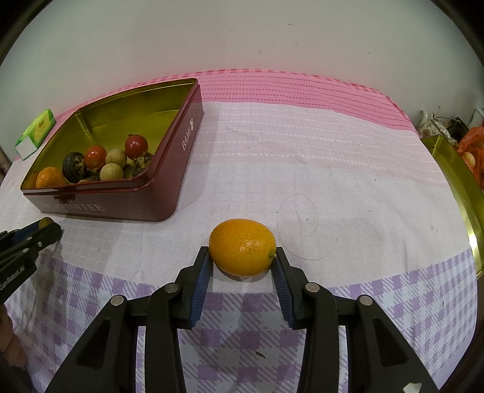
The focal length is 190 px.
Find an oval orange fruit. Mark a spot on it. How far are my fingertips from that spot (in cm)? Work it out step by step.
Where the fingertips would meet: pixel (241, 256), depth ≈ 12.9 cm
Oval orange fruit: pixel (241, 245), depth ≈ 9.9 cm
Ahead = object depth − fingertip depth = 9.9 − 12.9 = -3.0 cm
Right of the fingertips ≈ 0.0 cm
Down from the fingertips ≈ -1.5 cm
Distance = √(ahead² + right² + down²) = √((-3.0)² + 0.0² + (-1.5)²) = 3.4 cm
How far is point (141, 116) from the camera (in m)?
0.233
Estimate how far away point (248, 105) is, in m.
0.237
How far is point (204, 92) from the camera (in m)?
0.266
